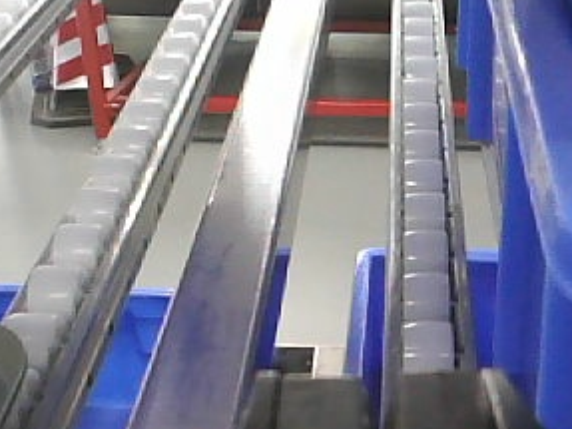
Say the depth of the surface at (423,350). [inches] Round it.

That's 16 in.

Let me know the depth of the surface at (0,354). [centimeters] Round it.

It's about 41 cm away.

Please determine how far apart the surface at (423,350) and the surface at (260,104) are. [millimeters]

roughly 249 mm

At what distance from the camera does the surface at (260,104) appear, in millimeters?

It's about 618 mm away.

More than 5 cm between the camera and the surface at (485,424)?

yes

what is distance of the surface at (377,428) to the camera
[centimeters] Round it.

10 cm or so.

